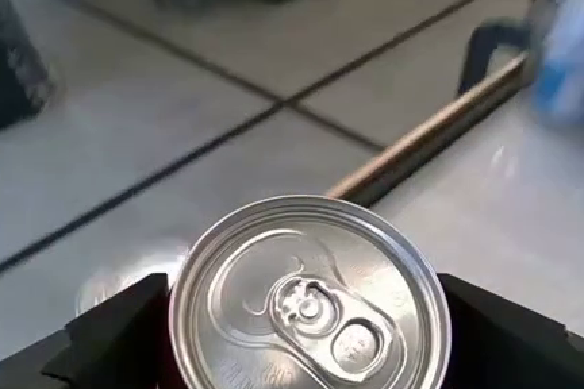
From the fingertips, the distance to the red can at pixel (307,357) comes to 3 cm.
